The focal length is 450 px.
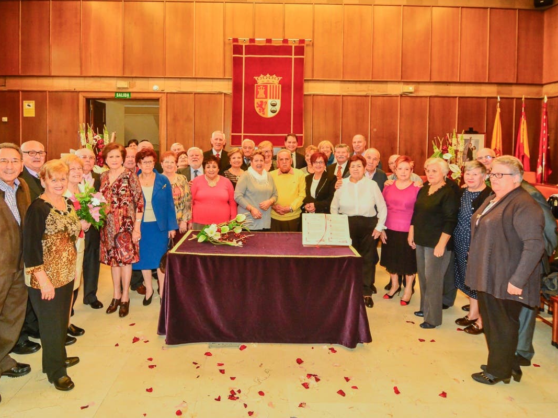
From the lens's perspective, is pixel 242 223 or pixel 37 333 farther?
pixel 242 223

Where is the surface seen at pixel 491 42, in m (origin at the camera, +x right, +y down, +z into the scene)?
(4.79, -3.76, 10.36)

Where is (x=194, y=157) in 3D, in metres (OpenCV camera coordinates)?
(-1.08, -0.66, 5.74)

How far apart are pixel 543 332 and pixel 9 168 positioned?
4748 mm

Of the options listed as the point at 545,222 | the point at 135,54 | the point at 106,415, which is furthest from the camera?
the point at 135,54

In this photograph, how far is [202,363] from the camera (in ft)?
11.5

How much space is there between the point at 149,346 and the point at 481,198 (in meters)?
3.17

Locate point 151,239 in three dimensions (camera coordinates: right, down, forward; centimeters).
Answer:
(-133, 31, 468)

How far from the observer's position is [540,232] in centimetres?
297

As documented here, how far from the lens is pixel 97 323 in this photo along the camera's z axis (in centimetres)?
433

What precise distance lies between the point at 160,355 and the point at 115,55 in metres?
8.26

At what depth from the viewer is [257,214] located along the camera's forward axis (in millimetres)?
5014

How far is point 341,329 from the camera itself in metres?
3.85

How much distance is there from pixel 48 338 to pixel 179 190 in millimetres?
2400

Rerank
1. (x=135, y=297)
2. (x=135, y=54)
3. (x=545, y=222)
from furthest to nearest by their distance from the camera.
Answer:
(x=135, y=54) → (x=135, y=297) → (x=545, y=222)

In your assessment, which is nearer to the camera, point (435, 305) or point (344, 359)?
point (344, 359)

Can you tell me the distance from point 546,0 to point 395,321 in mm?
9032

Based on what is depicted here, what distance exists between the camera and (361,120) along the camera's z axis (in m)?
10.4

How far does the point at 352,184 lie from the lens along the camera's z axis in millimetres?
4898

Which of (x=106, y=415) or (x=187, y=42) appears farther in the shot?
(x=187, y=42)

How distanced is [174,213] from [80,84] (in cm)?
686

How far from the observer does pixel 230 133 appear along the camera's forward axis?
10182mm

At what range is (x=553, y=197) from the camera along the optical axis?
6.60 m
